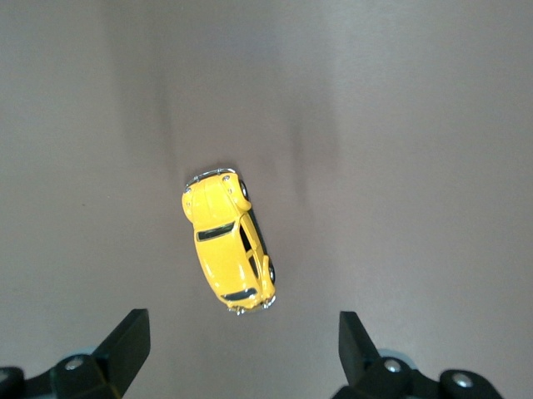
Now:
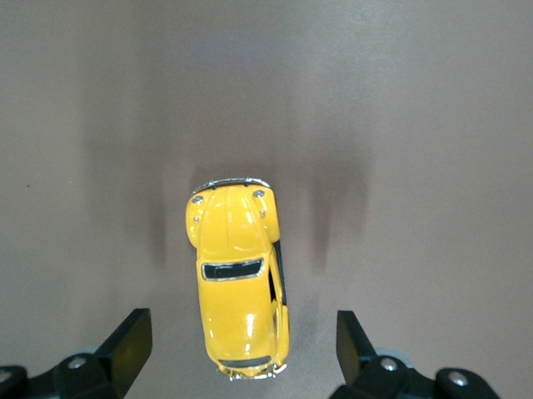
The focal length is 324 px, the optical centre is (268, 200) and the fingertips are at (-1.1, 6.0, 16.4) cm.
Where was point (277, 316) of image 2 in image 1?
[255, 260]
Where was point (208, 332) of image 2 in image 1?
[208, 274]
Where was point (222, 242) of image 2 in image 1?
[207, 215]
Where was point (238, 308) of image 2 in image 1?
[223, 257]
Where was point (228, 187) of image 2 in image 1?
[206, 178]
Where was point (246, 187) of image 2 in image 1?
[218, 175]
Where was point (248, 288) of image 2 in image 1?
[227, 243]
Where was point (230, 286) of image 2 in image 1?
[215, 243]
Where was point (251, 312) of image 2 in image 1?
[232, 258]
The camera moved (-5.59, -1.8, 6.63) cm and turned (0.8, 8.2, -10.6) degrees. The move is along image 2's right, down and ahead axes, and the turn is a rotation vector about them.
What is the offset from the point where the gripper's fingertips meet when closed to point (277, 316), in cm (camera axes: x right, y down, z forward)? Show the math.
Match in image 1: (255, 260)
Lens distortion: small
Without the rotation = (255, 260) rotated by (-0.8, -8.2, 10.6) degrees = (197, 258)
Shift in x = 197 − 277 = -80 px
Pixels from centre = 197 − 268 = -71 px
Depth = (focal length × move right − pixels from centre × move ahead) / shift = (324 × (-5.59) − (-71) × 6.63) / (-80) = (-1811.16 − (-470.73)) / (-80) = -1340.43 / (-80) = 16.8 cm
Right of the camera = (x − centre x) × depth / focal length = (277 − 268) × 16.8 / 324 = 0.5 cm
Down from the camera = (y − centre y) × depth / focal length = (316 − 200) × 16.8 / 324 = 6.0 cm
Offset = (right, down, depth) − fingertips = (0.5, 6.0, 16.8) − (-1.1, 6.0, 16.4) = (1.6, 0.0, 0.4) cm
Would the fingertips close on that exact spot? yes
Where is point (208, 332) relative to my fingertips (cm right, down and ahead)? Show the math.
Match in image 1: (208, 274)
Lens distortion: small
Without the rotation = (208, 274) rotated by (-0.8, -8.2, 10.6) degrees = (145, 265)
Shift in y = 265 − 332 = -67 px
Pixels from centre = 265 − 200 = 65 px
Depth = (focal length × move down − pixels from centre × move ahead) / shift = (324 × (-1.8) − 65 × 6.63) / (-67) = (-583.2 − 430.95) / (-67) = -1014.15 / (-67) = 15.1 cm
Right of the camera = (x − centre x) × depth / focal length = (208 − 268) × 15.1 / 324 = -2.8 cm
Down from the camera = (y − centre y) × depth / focal length = (332 − 200) × 15.1 / 324 = 6.2 cm
Offset = (right, down, depth) − fingertips = (-2.8, 6.2, 15.1) − (-1.1, 6.0, 16.4) = (-1.7, 0.2, -1.3) cm
Would the fingertips close on that exact spot? yes
